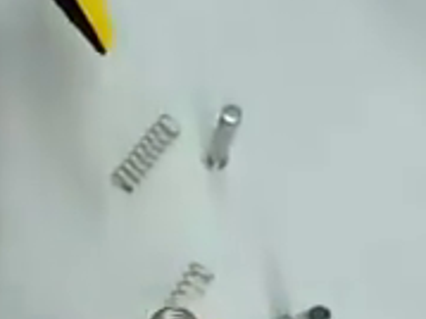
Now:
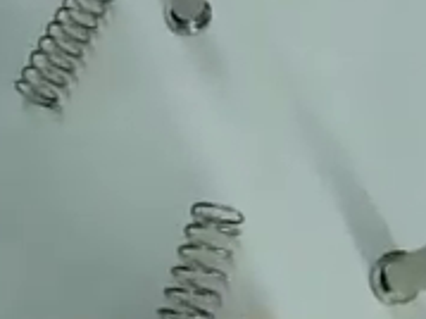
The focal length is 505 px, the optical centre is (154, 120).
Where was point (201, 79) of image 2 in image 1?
[213, 200]
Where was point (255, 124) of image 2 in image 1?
[235, 233]
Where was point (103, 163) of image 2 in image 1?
[150, 232]
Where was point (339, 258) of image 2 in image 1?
[258, 312]
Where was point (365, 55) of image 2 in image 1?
[307, 209]
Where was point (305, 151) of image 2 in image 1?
[257, 253]
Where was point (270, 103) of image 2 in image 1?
[246, 223]
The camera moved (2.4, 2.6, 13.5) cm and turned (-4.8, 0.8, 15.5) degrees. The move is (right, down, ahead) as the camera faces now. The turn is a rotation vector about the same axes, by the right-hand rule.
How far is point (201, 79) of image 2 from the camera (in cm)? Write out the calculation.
In image 1: (213, 200)
Lens distortion: small
Corrected for the turn = (213, 200) rotated by (4.8, -0.8, -15.5) degrees = (219, 140)
Parallax in y = 140 − 79 = 61 px
Pixels from centre = 140 − 120 = 20 px
Depth = (focal length × move down − pixels from centre × move ahead) / parallax = (505 × 2.6 − 20 × 13.5) / 61 = (1313 − 270) / 61 = 1043 / 61 = 17.1 cm
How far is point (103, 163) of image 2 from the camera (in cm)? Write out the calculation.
In image 1: (150, 232)
Lens distortion: small
Corrected for the turn = (150, 232) rotated by (4.8, -0.8, -15.5) degrees = (167, 187)
Parallax in x = 167 − 103 = 64 px
Pixels from centre = 167 − 154 = 13 px
Depth = (focal length × move right − pixels from centre × move ahead) / parallax = (505 × 2.4 − 13 × 13.5) / 64 = (1212 − 175.5) / 64 = 1036.5 / 64 = 16.2 cm
